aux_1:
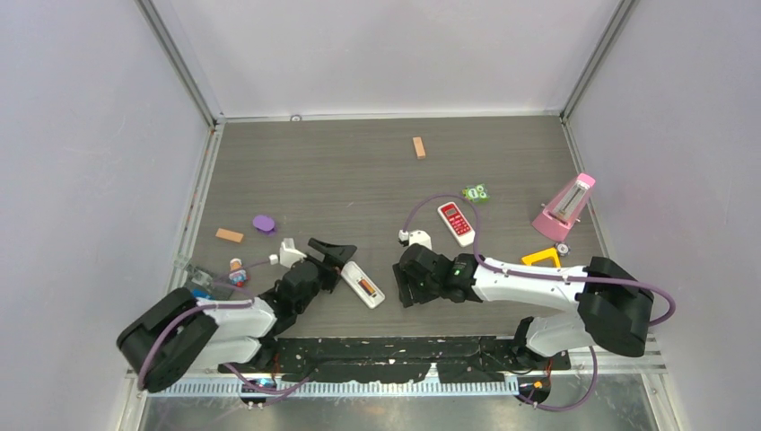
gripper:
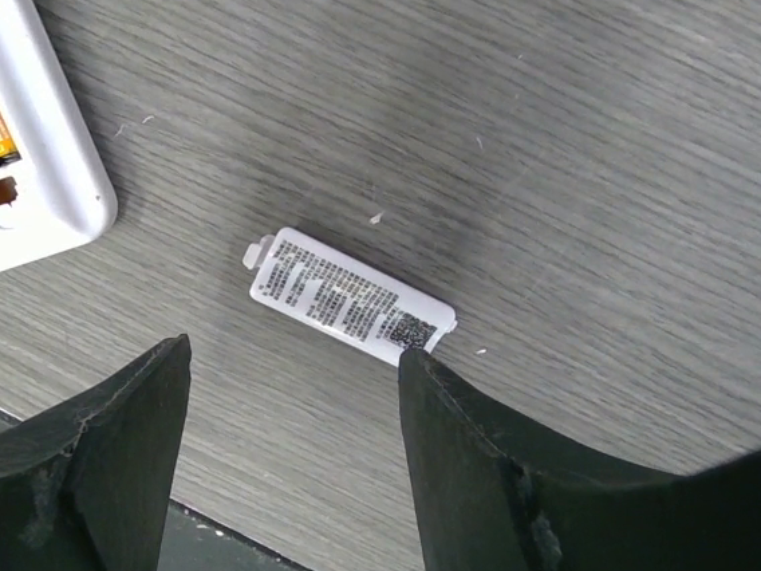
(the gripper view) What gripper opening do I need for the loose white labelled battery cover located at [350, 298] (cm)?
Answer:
2.4 centimetres
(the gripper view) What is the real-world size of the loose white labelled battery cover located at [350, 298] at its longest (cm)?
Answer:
6.1 centimetres
